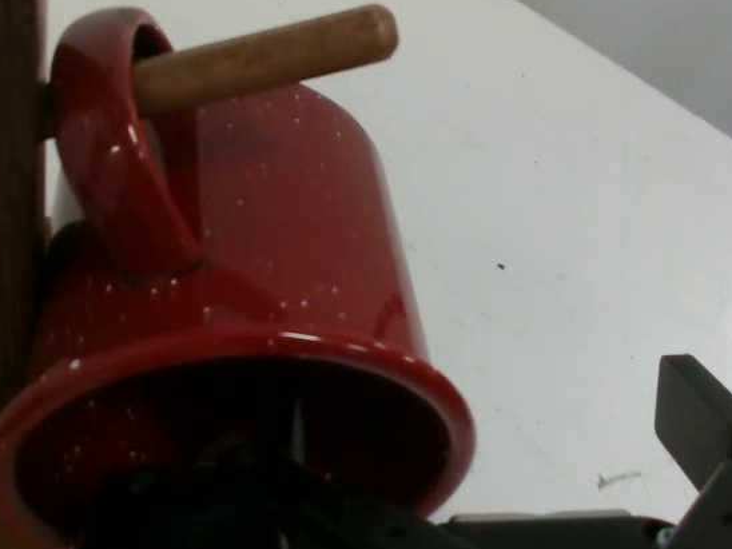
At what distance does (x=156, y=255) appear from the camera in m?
0.14

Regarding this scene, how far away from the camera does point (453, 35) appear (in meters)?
0.45

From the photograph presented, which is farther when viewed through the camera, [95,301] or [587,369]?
[587,369]

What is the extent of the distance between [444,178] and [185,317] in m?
0.26

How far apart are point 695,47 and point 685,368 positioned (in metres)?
0.82

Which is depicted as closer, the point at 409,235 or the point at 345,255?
the point at 345,255

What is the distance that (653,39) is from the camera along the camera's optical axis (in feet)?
2.96

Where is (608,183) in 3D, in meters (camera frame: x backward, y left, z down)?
(-0.418, -0.123, -0.046)

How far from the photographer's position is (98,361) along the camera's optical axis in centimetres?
13.1

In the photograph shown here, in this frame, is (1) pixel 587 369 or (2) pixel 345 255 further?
(1) pixel 587 369

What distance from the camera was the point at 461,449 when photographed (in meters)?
0.17

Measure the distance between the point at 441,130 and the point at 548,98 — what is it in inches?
3.19

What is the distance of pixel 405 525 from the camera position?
10.9 cm

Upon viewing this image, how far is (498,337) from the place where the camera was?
33.2 centimetres

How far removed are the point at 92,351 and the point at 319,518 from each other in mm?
50

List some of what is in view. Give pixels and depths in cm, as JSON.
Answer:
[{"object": "red mug", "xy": [262, 277], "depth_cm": 14.7}]

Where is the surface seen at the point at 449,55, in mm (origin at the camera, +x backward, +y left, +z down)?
(-439, -45, -118)

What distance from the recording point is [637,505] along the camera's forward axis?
30.6 cm
